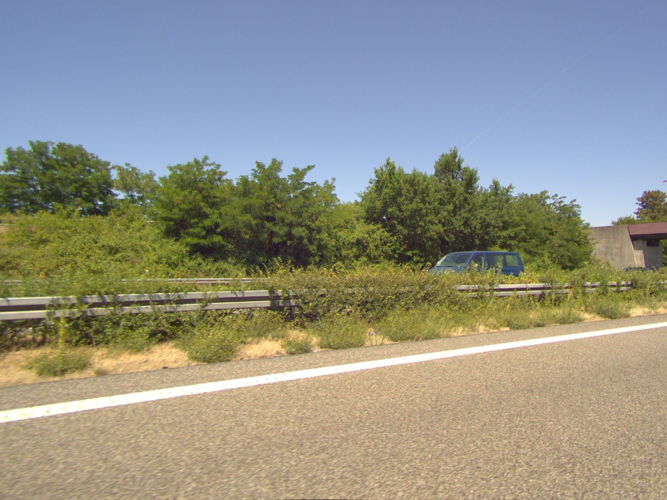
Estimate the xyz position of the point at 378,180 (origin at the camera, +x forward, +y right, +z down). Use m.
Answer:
(41.42, 4.54, -6.73)

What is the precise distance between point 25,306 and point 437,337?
6.63m

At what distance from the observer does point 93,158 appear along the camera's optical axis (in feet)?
136

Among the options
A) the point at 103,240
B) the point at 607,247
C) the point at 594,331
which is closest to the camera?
the point at 594,331

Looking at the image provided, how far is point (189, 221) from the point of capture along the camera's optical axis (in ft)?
102

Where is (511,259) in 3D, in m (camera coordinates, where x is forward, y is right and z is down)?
(17.85, 7.62, 0.40)

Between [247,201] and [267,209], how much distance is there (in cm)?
164

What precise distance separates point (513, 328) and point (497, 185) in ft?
149

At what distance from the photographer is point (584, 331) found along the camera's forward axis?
27.6ft

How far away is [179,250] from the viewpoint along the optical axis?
29.8 metres

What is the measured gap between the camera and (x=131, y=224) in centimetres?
3206

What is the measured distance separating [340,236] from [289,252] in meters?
5.26

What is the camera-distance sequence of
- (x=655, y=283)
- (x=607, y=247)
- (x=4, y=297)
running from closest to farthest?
(x=4, y=297) → (x=655, y=283) → (x=607, y=247)

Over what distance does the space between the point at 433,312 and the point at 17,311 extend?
7013 mm

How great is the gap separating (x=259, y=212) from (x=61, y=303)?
26470 mm

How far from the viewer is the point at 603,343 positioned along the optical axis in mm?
7359

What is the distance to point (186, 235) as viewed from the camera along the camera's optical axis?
3074cm

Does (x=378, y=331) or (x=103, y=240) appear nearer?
(x=378, y=331)

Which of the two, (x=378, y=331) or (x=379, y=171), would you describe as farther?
(x=379, y=171)

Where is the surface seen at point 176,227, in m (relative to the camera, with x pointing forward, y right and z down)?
(32.10, -12.41, -1.69)

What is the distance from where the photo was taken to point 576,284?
1302cm

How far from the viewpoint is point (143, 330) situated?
253 inches

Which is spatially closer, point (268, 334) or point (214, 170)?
point (268, 334)
